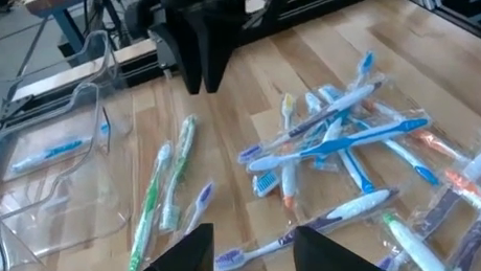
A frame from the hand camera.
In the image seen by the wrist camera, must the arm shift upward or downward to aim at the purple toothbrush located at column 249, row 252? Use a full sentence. In this camera frame, the fingers aim at the purple toothbrush located at column 249, row 252 once they move down.
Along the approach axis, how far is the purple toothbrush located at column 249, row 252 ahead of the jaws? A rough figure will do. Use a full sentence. The forward offset of the purple toothbrush located at column 249, row 252 from the gripper's fingertips along the approach axis is 184 millimetres.
